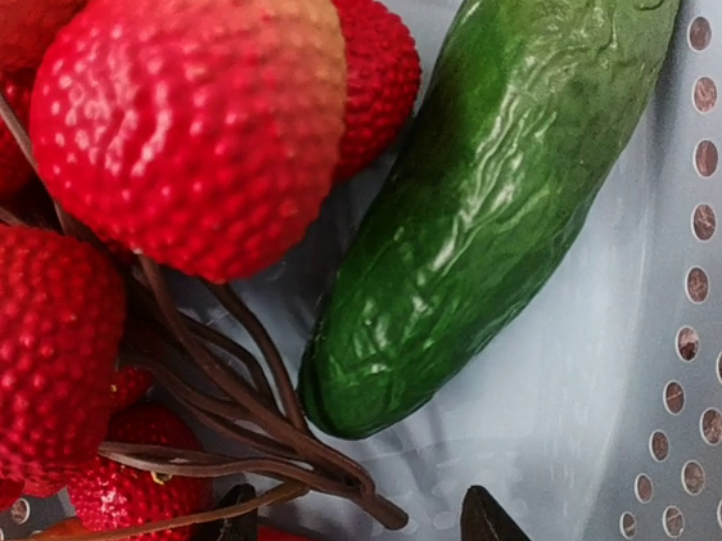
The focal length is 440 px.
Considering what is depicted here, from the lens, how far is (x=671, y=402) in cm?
8.8

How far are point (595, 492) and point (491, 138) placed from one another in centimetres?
11.9

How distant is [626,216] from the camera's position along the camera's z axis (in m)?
0.101

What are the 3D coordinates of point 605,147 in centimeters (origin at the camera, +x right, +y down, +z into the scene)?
(4.1, -2.1, 6.5)

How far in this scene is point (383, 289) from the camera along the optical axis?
0.072m

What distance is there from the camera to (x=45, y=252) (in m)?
0.048

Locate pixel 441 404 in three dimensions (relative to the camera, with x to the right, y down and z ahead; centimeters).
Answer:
(2.1, 3.5, 11.2)

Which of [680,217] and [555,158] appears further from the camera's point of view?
[680,217]

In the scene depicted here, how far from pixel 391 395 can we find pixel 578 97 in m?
0.061

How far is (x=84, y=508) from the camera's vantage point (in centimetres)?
7.9

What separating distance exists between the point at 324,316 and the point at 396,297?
0.018 metres

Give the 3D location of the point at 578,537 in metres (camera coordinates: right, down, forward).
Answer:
(0.076, 0.092, 0.120)

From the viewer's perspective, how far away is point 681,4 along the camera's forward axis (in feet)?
0.240

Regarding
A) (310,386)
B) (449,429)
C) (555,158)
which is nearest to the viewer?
(555,158)

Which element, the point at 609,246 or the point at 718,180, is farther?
the point at 609,246

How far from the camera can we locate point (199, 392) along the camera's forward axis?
83 mm

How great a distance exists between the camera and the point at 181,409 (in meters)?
0.105

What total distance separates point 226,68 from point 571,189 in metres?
0.055

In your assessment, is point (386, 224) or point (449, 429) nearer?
point (386, 224)

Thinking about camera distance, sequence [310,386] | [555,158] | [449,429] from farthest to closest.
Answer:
[449,429] → [310,386] → [555,158]

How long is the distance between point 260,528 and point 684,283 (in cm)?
13.6

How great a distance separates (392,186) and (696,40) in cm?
8.2

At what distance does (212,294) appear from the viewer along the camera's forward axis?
10.4 centimetres
